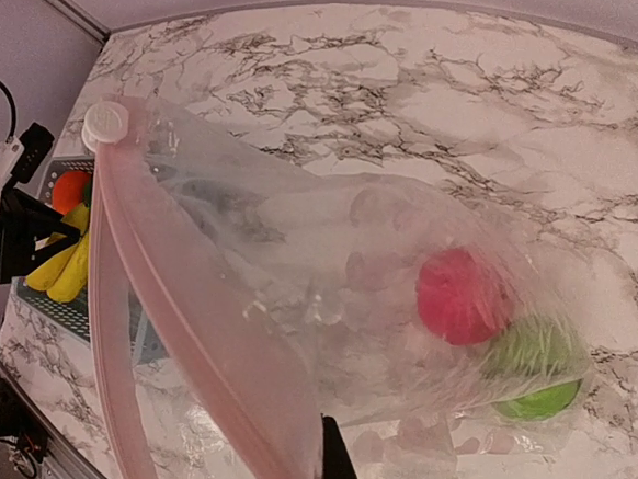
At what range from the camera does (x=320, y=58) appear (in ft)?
1.370

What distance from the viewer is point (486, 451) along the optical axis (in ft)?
0.883

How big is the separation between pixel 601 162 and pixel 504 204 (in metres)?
0.114

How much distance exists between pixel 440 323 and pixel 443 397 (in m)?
0.061

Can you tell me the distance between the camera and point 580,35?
316 millimetres

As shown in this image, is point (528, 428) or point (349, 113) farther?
point (349, 113)

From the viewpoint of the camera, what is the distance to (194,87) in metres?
0.480

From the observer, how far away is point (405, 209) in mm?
339

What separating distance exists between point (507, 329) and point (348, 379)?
0.139 meters

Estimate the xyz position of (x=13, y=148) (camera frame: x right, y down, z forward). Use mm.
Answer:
(-276, -85, 258)

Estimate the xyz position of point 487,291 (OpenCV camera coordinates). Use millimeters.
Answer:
(137, 41, 285)

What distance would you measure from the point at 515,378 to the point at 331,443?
9.68 inches

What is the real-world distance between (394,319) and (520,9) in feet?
1.267

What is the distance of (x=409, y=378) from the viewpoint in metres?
0.294

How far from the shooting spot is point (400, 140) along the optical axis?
0.360 meters

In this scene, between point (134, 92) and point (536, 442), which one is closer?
point (536, 442)

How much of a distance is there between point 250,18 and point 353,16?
0.160m

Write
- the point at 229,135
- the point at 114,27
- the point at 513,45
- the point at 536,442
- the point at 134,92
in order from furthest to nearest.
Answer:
1. the point at 114,27
2. the point at 134,92
3. the point at 229,135
4. the point at 513,45
5. the point at 536,442

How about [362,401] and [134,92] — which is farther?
[134,92]

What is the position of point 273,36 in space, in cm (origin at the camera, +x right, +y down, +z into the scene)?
(-5.8, -27.1, 45.3)

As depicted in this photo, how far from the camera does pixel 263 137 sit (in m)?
0.416

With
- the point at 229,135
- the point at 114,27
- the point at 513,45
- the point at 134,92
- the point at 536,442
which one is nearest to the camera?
the point at 536,442

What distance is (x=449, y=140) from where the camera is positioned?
0.344 meters
